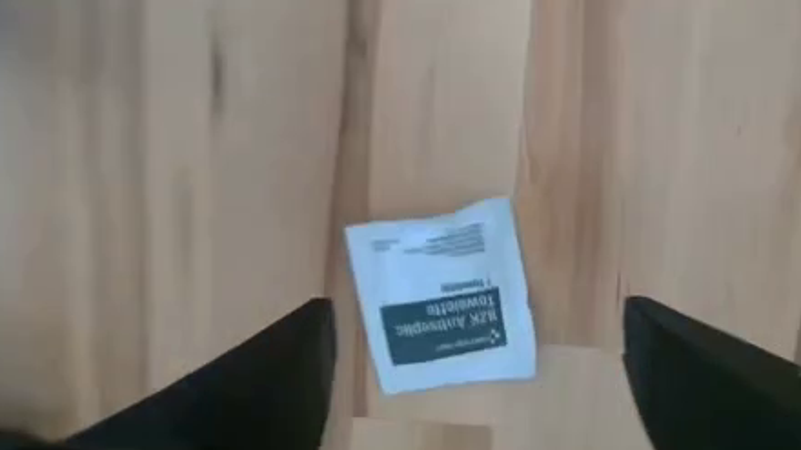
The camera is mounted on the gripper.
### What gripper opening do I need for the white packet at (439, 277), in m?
0.051 m

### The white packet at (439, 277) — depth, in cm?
17.9 cm

